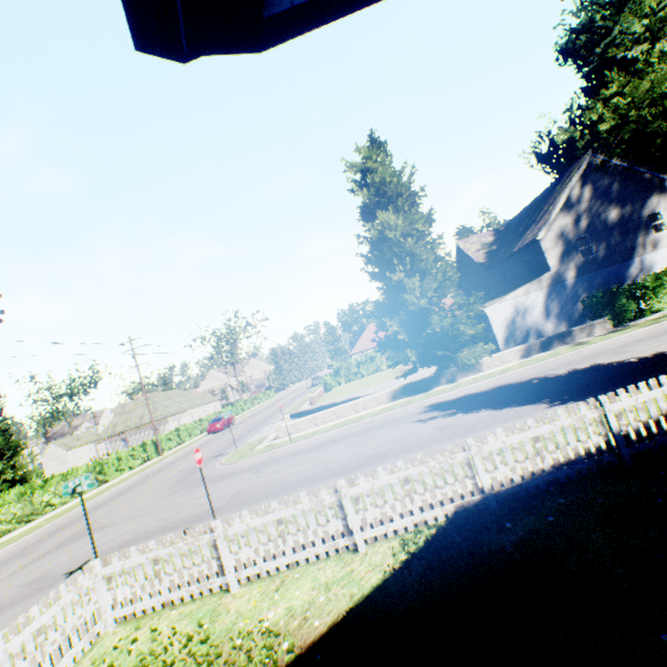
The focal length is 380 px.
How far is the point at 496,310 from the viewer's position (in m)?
25.6

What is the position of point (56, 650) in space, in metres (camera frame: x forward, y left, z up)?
(6.37, 4.44, -5.08)

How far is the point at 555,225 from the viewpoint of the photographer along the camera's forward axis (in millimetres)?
25544

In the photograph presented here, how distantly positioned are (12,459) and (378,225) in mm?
38359

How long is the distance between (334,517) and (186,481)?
15128mm

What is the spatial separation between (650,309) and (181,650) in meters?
26.6

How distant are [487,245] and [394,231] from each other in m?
20.3

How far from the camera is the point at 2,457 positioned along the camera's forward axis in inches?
1370

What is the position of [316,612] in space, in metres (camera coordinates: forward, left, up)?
(5.87, 0.25, -4.15)

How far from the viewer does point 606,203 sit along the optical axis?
25.4m

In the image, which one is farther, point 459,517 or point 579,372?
point 579,372

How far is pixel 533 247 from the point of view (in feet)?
87.3

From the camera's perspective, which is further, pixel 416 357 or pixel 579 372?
pixel 416 357

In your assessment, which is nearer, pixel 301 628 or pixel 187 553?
pixel 301 628

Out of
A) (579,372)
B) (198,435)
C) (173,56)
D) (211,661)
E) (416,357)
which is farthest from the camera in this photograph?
(198,435)

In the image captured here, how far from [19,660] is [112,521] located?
12.2m

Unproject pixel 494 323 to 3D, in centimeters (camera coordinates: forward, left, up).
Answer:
(2558, -1087, 72)

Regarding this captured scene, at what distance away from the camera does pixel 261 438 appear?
83.5ft

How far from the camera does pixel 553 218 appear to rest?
1007 inches

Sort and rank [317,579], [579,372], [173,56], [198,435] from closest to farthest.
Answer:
1. [173,56]
2. [317,579]
3. [579,372]
4. [198,435]

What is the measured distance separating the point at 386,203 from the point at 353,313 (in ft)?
182

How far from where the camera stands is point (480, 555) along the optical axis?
5.83 metres

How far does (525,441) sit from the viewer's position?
7079 mm
